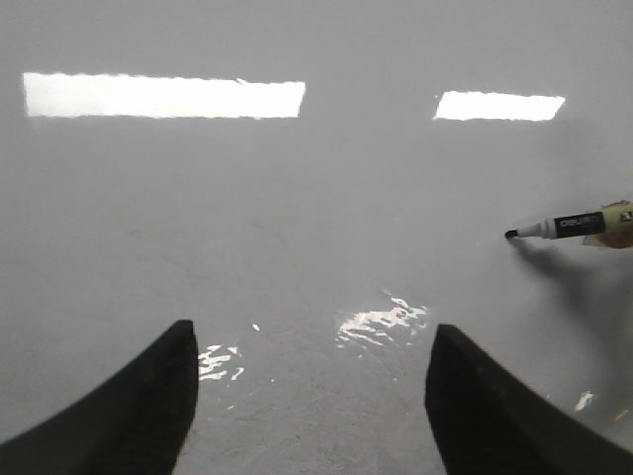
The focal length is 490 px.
**Question:** Estimate how far from the lens the surface at (425, 281) is. I need it in m.
**Answer:** about 0.284 metres

**Question:** Give me the depth of the surface at (481, 153). I need it in m.
**Answer:** about 0.330 metres

**Question:** Give the range difference of the surface at (440, 57) relative to the board @ (296, 217). I need it in m.
**Answer:** about 0.076 metres

**Question:** Of the surface at (224, 334) and the surface at (445, 26), which has the smaller depth?
**Answer:** the surface at (224, 334)

**Question:** how far away is the board @ (296, 217) from the surface at (425, 281)
I need it in m.
**Answer:** about 0.088 metres

**Question:** Report the depth value at the surface at (87, 269). I need it in m.
**Answer:** about 0.207 metres

**Question:** Could you estimate how far the surface at (266, 23) is from the camera in m?
**Answer:** about 0.272 metres

